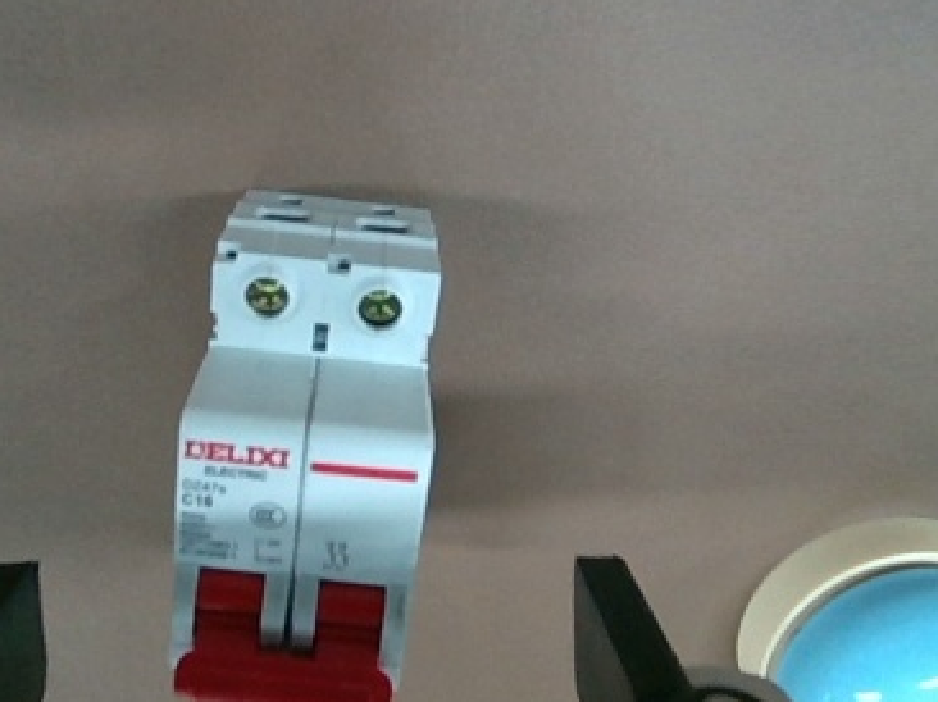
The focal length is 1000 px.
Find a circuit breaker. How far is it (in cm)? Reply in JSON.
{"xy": [308, 452], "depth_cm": 14.0}
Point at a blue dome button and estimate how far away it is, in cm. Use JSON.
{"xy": [918, 664], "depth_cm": 19.1}
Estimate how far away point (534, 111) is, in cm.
18.9
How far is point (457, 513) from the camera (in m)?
0.217
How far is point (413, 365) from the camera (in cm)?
15.8
